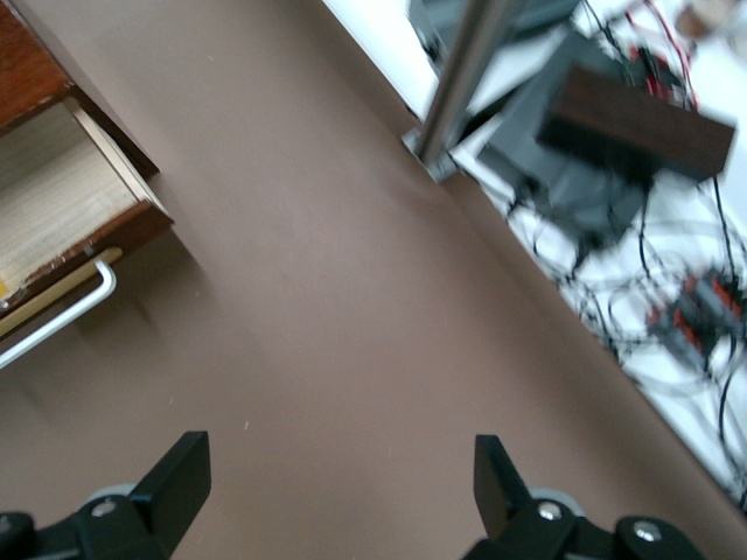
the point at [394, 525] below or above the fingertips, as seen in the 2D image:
below
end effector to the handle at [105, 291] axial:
302 millimetres
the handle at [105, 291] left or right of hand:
left
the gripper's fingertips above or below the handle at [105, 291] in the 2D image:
below
